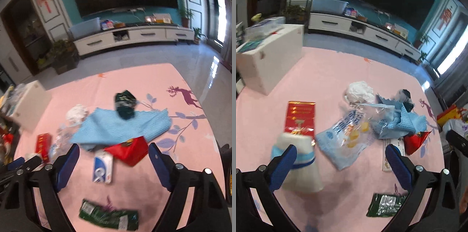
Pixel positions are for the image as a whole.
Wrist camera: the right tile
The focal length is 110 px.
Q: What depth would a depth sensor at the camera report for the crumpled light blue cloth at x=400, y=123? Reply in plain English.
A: The crumpled light blue cloth at x=400, y=123 is at a depth of 192 millimetres.
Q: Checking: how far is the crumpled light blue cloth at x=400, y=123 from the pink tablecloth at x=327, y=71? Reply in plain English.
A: distance from the crumpled light blue cloth at x=400, y=123 to the pink tablecloth at x=327, y=71 is roughly 250 millimetres
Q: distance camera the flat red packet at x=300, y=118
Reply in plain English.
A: The flat red packet at x=300, y=118 sits 192 millimetres from the camera.
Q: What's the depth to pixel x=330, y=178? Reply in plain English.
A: The camera sees pixel x=330, y=178 at a depth of 178 millimetres.
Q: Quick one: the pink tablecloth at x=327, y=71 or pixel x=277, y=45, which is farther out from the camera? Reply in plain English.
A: Of pixel x=277, y=45 and the pink tablecloth at x=327, y=71, the more remote from the camera is the pink tablecloth at x=327, y=71.
